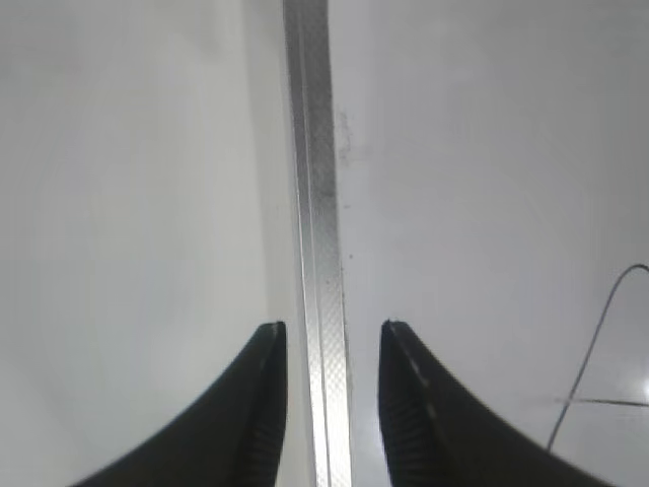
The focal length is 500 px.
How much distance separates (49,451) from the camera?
27.4 centimetres

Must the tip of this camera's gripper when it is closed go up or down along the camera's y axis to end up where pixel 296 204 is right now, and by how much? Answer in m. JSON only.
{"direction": "up", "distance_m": 0.047}

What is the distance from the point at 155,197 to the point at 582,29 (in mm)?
225

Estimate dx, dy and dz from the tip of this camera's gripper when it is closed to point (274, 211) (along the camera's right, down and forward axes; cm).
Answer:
(-2.8, -4.3, 13.5)

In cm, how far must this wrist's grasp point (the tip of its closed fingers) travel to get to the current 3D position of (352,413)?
17.6

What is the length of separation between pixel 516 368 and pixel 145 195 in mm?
221

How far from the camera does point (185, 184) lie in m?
0.248

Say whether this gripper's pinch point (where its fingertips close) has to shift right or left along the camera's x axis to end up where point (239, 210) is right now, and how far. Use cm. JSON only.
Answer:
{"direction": "left", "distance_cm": 4.6}

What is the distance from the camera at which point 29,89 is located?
0.234 metres

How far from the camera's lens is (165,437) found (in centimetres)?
7.2

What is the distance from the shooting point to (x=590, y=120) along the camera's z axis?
255mm

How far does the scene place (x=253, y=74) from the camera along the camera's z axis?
0.240 m

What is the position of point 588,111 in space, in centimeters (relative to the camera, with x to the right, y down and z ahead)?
(13.3, -5.8, 25.4)

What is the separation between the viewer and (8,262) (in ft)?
0.820

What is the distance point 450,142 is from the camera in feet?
0.828

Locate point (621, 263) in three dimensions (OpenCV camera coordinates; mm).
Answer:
(161, 20, 273)

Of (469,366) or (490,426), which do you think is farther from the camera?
(469,366)

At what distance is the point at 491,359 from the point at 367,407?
0.074 m

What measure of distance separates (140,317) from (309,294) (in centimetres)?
8.9

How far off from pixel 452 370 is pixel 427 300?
45mm

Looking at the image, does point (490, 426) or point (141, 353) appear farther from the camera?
point (141, 353)

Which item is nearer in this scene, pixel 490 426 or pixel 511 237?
pixel 490 426

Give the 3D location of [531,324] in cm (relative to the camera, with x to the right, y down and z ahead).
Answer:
(11.4, 5.4, 27.7)

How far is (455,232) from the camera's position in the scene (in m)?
0.263

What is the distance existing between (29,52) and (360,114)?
15.5 cm
